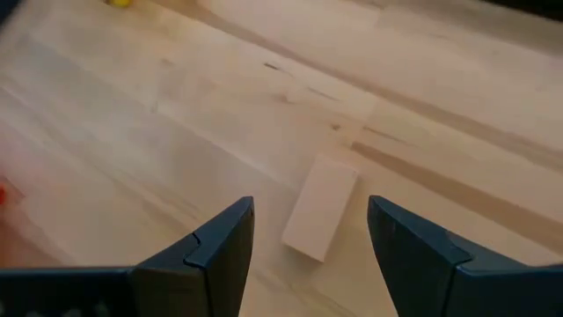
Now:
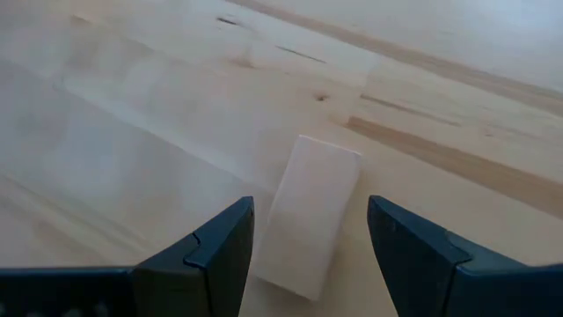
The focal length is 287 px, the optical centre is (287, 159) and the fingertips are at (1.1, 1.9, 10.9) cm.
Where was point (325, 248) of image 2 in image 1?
[331, 230]
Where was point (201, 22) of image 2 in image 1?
[252, 66]
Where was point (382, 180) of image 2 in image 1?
[373, 188]
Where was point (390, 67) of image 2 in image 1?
[386, 107]
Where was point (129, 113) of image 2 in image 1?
[202, 130]
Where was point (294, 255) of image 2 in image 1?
[309, 233]
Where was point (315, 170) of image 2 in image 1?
[326, 179]
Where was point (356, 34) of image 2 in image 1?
[364, 81]
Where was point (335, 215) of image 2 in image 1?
[338, 211]
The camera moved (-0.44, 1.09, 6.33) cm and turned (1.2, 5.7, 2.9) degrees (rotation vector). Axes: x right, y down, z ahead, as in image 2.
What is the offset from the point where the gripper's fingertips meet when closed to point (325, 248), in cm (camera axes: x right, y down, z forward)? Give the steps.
Match in image 1: (331, 230)
Lens distortion: small
Without the rotation = (331, 230) rotated by (-1.2, -5.7, -2.9) degrees = (306, 234)
Shift in x = 306 − 325 = -19 px
Pixels from centre = 306 − 287 = 19 px
Depth = (focal length × move right − pixels from centre × move ahead) ÷ shift = (287 × (-0.44) − 19 × 6.33) ÷ (-19) = (-126.28 − 120.27) ÷ (-19) = -246.55 ÷ (-19) = 13.0 cm
Right of the camera = (x − centre x) × depth ÷ focal length = (325 − 287) × 13.0 ÷ 287 = 1.7 cm
Down from the camera = (y − centre y) × depth ÷ focal length = (248 − 159) × 13.0 ÷ 287 = 4.0 cm
From the fingertips = (right, down, depth) − fingertips = (1.7, 4.0, 13.0) − (1.1, 1.9, 10.9) = (0.6, 2.1, 2.1) cm
Between the fingers? no
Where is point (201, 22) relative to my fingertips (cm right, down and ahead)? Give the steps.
Match in image 1: (252, 66)
Lens distortion: small
Without the rotation = (252, 66) rotated by (-1.2, -5.7, -2.9) degrees = (218, 74)
Shift in y = 74 − 22 = 52 px
Pixels from centre = 74 − 159 = -85 px
Depth = (focal length × move down − pixels from centre × move ahead) ÷ shift = (287 × 1.09 − (-85) × 6.33) ÷ 52 = (312.83 − (-538.05)) ÷ 52 = 850.88 ÷ 52 = 16.4 cm
Right of the camera = (x − centre x) × depth ÷ focal length = (201 − 287) × 16.4 ÷ 287 = -4.9 cm
Down from the camera = (y − centre y) × depth ÷ focal length = (22 − 159) × 16.4 ÷ 287 = -7.8 cm
From the fingertips = (right, down, depth) − fingertips = (-4.9, -7.8, 16.4) − (1.1, 1.9, 10.9) = (-6.0, -9.7, 5.5) cm
Between the fingers? no
